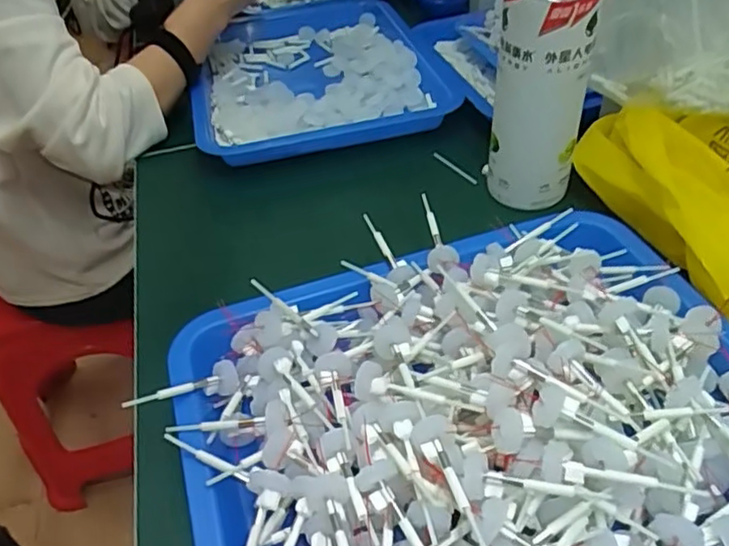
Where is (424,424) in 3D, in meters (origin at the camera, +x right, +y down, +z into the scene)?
(0.029, 0.073, 0.303)

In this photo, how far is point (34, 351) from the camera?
92.9 centimetres

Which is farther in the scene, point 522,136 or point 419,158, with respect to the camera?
point 419,158

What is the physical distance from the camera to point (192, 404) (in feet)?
1.21

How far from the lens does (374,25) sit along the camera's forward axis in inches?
31.44

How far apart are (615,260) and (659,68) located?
0.17m

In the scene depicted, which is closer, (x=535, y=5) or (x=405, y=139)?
(x=535, y=5)

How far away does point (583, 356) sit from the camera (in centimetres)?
33.4

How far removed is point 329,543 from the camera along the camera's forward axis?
29.8 cm

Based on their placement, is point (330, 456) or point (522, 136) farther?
point (522, 136)

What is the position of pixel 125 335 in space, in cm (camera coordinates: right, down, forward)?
(-35.0, 9.1, 91.1)

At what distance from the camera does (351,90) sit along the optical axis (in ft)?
2.22

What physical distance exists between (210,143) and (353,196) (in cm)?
14.3

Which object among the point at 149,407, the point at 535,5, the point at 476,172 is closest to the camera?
the point at 149,407

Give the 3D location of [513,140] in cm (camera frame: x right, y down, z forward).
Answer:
(11.8, -10.6, 49.6)

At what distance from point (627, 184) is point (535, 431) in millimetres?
262

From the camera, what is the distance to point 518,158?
50.3 cm

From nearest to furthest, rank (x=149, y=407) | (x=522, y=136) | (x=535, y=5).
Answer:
(x=149, y=407) → (x=535, y=5) → (x=522, y=136)

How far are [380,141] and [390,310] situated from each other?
273mm

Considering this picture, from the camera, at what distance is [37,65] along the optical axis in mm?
537

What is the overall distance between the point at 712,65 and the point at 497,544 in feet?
1.30

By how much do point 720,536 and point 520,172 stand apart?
30.2cm

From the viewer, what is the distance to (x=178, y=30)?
2.147 ft
